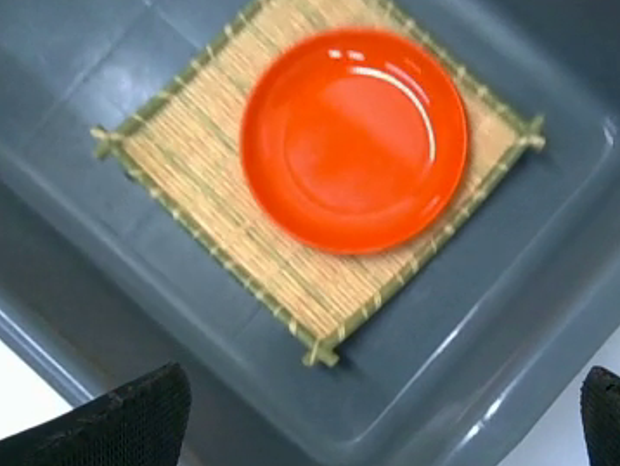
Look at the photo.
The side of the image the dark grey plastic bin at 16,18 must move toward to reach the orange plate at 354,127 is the right.
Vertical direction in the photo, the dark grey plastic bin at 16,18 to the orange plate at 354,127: down.
